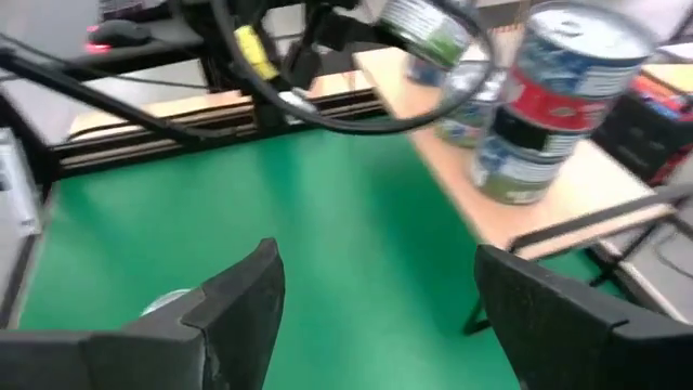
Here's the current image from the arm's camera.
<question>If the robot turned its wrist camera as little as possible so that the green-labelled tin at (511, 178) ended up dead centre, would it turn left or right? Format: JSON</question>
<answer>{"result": "right"}</answer>
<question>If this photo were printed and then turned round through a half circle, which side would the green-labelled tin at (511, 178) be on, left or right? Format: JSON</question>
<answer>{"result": "left"}</answer>
